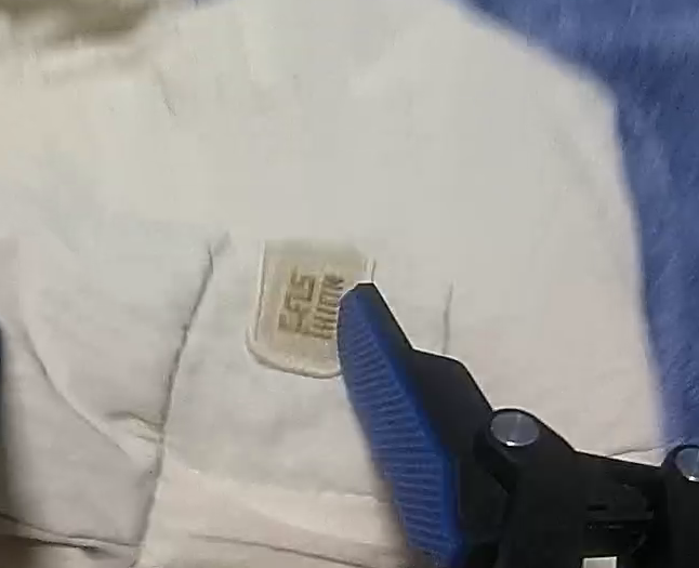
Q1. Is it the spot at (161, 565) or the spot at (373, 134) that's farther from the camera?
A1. spot at (373, 134)

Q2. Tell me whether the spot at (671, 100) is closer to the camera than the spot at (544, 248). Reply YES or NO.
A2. NO

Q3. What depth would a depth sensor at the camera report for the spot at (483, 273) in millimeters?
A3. 178

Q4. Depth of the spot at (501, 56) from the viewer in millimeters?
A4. 217

